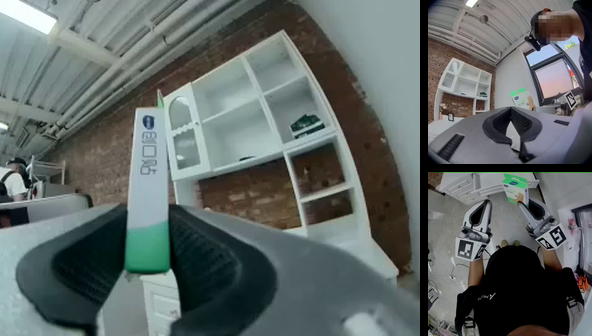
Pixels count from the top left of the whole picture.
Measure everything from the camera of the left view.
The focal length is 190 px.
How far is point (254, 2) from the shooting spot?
1337mm

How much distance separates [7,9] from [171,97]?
1567mm

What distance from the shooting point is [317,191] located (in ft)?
3.949

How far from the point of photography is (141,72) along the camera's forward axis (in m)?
1.836

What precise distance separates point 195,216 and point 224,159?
1287 mm

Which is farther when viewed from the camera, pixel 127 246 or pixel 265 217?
pixel 265 217

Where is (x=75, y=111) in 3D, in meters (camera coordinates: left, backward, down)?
(1.941, -2.173, -0.745)

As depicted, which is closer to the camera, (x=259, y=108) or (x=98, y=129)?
(x=259, y=108)

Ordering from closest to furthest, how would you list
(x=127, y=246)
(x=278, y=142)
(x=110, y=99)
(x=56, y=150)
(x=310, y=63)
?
(x=127, y=246) → (x=278, y=142) → (x=310, y=63) → (x=110, y=99) → (x=56, y=150)

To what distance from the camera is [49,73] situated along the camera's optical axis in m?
1.695

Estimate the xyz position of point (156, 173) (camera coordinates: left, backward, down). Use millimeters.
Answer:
(32, -114, 4)

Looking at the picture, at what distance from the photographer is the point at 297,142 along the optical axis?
96.8cm

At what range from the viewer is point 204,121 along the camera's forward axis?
4.042 feet

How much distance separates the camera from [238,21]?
145.6 centimetres

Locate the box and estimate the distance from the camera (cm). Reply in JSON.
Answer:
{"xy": [146, 191], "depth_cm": 11.1}

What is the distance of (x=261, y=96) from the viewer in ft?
3.466

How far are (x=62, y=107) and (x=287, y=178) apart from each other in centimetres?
350.7

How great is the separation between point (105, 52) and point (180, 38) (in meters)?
0.970
